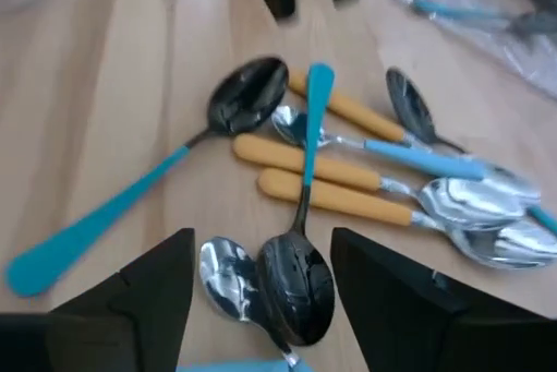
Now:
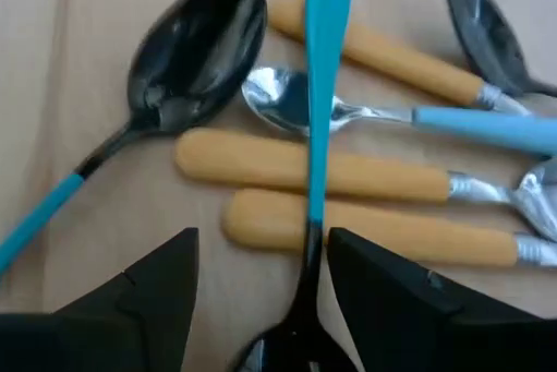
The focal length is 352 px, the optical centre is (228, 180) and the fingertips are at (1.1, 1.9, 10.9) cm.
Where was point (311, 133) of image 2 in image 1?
[306, 145]
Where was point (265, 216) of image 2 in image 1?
[279, 183]
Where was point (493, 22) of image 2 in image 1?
[413, 98]
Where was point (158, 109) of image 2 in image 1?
[229, 120]
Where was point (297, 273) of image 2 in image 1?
[295, 212]
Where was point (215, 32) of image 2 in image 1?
[262, 83]
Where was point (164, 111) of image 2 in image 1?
[229, 122]
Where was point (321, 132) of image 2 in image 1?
[312, 145]
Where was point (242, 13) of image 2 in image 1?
[277, 76]
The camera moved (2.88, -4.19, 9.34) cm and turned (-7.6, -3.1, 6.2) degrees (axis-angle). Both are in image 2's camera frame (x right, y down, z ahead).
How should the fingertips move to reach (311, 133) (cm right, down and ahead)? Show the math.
Same point in image 1: (306, 145)
Lens distortion: small
With the camera's turn undone = (306, 145) rotated by (7.6, 3.1, -6.2) degrees = (321, 87)
Parallax in y = 87 - 133 = -46 px
Pixels from centre = 87 - 180 = -93 px
Depth = (focal length · move down - pixels from centre · move ahead) / parallax = (352 · (-4.19) - (-93) · 9.34) / (-46) = (-1474.88 - (-868.62)) / (-46) = -606.26 / (-46) = 13.2 cm
Right of the camera = (x - centre x) · depth / focal length = (311 - 228) · 13.2 / 352 = 3.1 cm
Down from the camera = (y - centre y) · depth / focal length = (133 - 180) · 13.2 / 352 = -1.8 cm
Offset = (right, down, depth) - fingertips = (3.1, -1.8, 13.2) - (1.1, 1.9, 10.9) = (2.0, -3.7, 2.3) cm
Between the fingers? no
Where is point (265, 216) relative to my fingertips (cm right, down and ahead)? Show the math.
Same point in image 1: (279, 183)
Lens distortion: small
With the camera's turn undone = (279, 183) rotated by (7.6, 3.1, -6.2) degrees = (297, 129)
Parallax in y = 129 - 216 = -87 px
Pixels from centre = 129 - 180 = -51 px
Depth = (focal length · move down - pixels from centre · move ahead) / parallax = (352 · (-4.19) - (-51) · 9.34) / (-87) = (-1474.88 - (-476.34)) / (-87) = -998.54 / (-87) = 11.5 cm
Right of the camera = (x - centre x) · depth / focal length = (265 - 228) · 11.5 / 352 = 1.2 cm
Down from the camera = (y - centre y) · depth / focal length = (216 - 180) · 11.5 / 352 = 1.2 cm
Offset = (right, down, depth) - fingertips = (1.2, 1.2, 11.5) - (1.1, 1.9, 10.9) = (0.1, -0.7, 0.6) cm
Between the fingers? maybe
